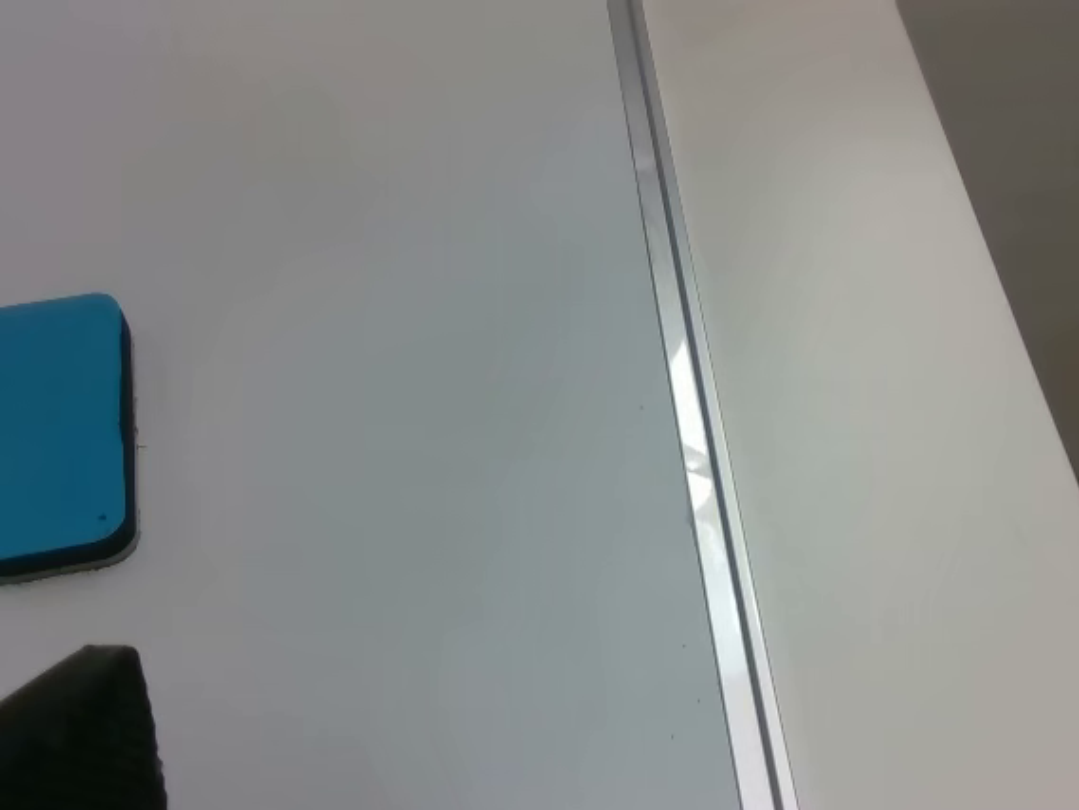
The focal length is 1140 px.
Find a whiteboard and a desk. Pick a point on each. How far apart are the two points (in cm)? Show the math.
Whiteboard: at (380, 380), depth: about 43.9 cm
Desk: at (856, 380), depth: about 44.5 cm
Offset in the image plane: about 18.4 cm
Depth offset = 44.5 - 43.9 = 0.6 cm
Straight-line distance = sqrt(offset in the image plane^2 + depth offset^2) = sqrt(18.4^2 + 0.6^2) = 18.4 cm
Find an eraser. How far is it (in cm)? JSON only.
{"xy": [59, 433], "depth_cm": 40.9}
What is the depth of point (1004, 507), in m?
0.408
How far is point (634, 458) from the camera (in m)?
0.418
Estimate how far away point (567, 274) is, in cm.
47.6
